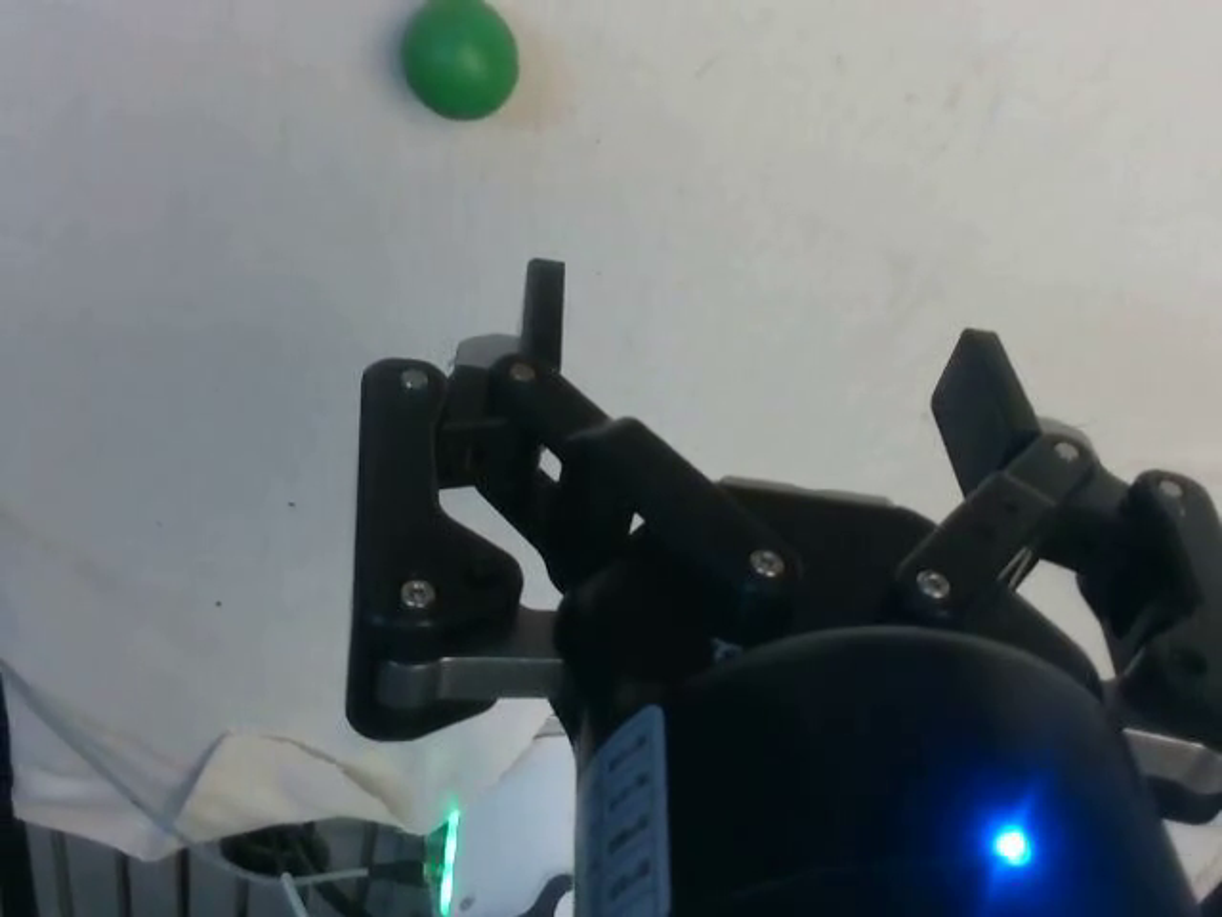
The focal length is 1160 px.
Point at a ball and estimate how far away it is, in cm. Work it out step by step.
Location: (461, 56)
Endpoints: (400, 60), (518, 60)
Size in the image = 518 - 400 = 118 px
True size ~ 4.3 cm
Distance = focal length * true size / size in the image = 1160 * 4.3 / 118 = 42.3 cm
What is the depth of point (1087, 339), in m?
0.539
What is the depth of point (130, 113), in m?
0.471
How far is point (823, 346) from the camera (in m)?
0.541
